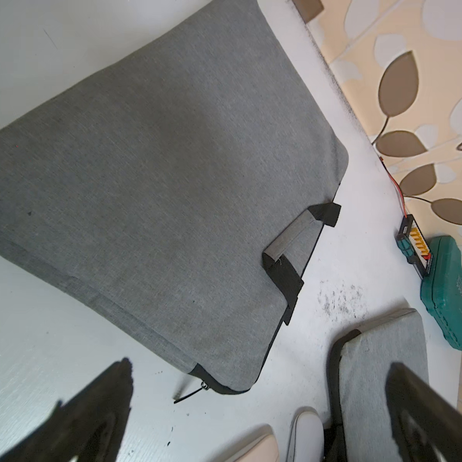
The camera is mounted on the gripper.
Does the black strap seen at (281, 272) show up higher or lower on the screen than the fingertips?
In the frame, the black strap seen at (281, 272) appears higher than the fingertips.
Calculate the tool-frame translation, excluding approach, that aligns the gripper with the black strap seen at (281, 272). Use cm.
Go 2.7 cm right and 9.2 cm down.
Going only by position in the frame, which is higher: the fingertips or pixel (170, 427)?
In the frame, the fingertips appear higher than pixel (170, 427).
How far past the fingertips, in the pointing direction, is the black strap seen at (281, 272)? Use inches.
7.5 in in the pointing direction.
